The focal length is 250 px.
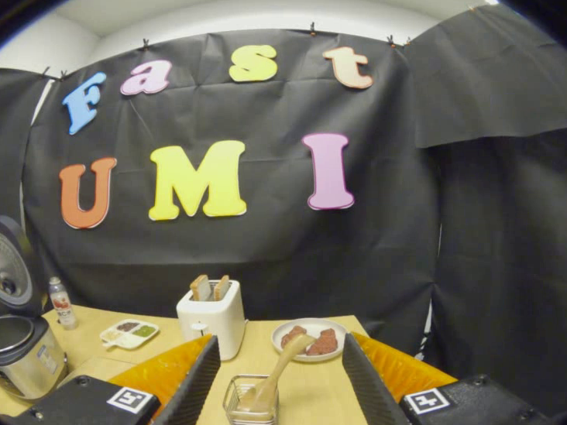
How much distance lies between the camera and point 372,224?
899mm

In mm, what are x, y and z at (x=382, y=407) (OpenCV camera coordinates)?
(39, 83, 61)

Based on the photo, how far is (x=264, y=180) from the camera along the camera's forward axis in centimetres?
89.4

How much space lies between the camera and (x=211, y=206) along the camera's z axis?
2.886 feet

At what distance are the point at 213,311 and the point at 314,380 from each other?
283 mm

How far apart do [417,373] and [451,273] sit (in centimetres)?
94.8

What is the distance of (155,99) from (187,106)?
0.174 meters

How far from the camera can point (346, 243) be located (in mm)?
894

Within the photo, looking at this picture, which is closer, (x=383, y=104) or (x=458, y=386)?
(x=458, y=386)

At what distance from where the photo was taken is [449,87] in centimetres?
70.4

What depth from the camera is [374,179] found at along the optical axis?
35.80 inches

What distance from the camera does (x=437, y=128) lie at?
0.819m

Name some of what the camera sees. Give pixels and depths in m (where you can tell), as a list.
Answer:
- clear chopstick holder [251, 408]
- wooden spoon [284, 358]: 0.304 m
- white toaster [211, 318]: 0.484 m
- small bottle [60, 303]

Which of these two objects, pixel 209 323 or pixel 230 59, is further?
pixel 230 59

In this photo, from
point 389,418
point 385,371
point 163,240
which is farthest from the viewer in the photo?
point 163,240

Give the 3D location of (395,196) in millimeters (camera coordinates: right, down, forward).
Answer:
(433, -81, 902)

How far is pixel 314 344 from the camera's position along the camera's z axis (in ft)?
1.791

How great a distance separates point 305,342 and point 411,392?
0.905 ft
